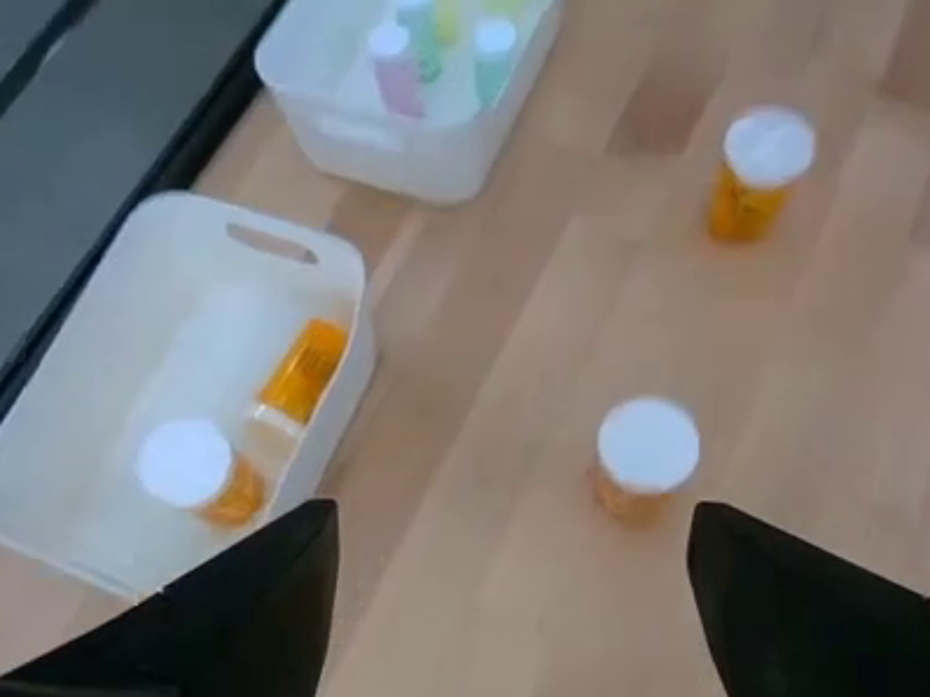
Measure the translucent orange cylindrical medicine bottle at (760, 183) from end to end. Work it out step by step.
Actual size ≈ 7.2 cm
Edge pixels: (748, 238), (778, 106)
Apparent size = √((778 - 748)² + (238 - 106)²) = 135 px
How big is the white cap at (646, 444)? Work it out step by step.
Actual size ≈ 4.4 cm
Edge pixels: (599, 444), (697, 444)
Apparent size = 697 - 599 = 98 px
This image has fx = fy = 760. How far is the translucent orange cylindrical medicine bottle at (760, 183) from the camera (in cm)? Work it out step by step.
Depth = focal length · actual size / apparent size = 760 · 7.2 / 135 = 40.5 cm
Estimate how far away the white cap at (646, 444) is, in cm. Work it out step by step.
Depth = focal length · actual size / apparent size = 760 · 4.4 / 98 = 34.1 cm
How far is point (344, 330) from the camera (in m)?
0.430
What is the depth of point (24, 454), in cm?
36.6
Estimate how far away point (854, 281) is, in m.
0.436
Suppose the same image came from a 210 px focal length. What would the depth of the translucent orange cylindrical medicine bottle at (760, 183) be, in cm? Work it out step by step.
Depth = focal length · actual size / apparent size = 210 · 7.2 / 135 = 11.2 cm
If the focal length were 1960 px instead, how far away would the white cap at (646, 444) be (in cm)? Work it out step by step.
Depth = focal length · actual size / apparent size = 1960 · 4.4 / 98 = 88.0 cm
